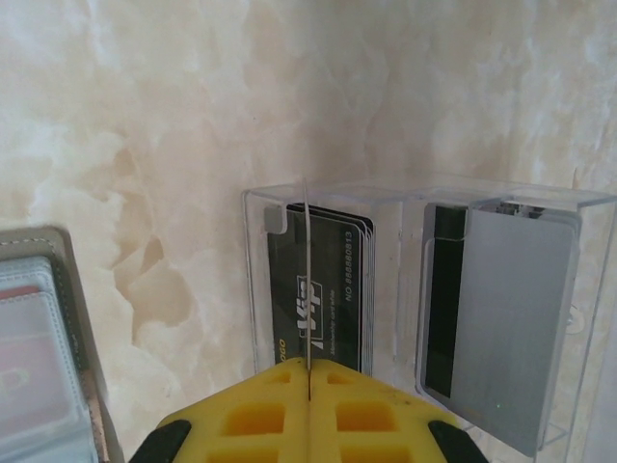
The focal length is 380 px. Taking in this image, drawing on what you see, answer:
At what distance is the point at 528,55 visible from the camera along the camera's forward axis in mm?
234

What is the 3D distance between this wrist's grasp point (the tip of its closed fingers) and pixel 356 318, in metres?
0.053

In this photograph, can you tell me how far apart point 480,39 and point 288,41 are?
0.396ft

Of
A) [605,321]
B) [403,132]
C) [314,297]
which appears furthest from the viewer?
[605,321]

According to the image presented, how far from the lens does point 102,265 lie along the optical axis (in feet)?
0.476

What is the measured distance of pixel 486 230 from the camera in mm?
137

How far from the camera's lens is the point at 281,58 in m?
0.160

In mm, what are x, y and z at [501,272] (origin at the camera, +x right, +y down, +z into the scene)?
(70, 13, 136)

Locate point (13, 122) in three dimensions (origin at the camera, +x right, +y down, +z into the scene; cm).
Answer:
(-9.6, -3.7, 12.2)

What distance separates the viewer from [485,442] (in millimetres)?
321

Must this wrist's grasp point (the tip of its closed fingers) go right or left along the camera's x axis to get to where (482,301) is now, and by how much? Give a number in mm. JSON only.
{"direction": "right", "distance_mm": 66}

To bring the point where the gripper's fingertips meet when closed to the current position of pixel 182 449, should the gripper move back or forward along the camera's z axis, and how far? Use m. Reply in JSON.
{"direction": "back", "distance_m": 0.037}

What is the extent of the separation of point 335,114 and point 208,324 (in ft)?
0.374

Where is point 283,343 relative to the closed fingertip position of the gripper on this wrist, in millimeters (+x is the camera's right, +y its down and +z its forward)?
(-12, 16, 87)

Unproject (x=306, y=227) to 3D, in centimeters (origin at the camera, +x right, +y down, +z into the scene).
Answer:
(-0.1, -0.3, 15.0)

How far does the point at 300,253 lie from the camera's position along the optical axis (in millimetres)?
156

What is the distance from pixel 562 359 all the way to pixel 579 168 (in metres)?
0.184

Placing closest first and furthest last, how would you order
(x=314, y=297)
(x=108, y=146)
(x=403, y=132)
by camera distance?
(x=108, y=146) < (x=314, y=297) < (x=403, y=132)

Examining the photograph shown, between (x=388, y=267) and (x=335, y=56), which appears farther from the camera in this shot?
(x=388, y=267)

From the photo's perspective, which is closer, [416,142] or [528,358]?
[528,358]

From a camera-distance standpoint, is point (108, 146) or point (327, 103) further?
point (327, 103)

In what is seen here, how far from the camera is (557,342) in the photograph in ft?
0.434

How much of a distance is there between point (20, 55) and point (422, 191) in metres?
0.185

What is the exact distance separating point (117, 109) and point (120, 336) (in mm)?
89

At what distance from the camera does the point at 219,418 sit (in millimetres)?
66

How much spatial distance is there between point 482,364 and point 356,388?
0.327 feet

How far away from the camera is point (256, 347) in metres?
0.188
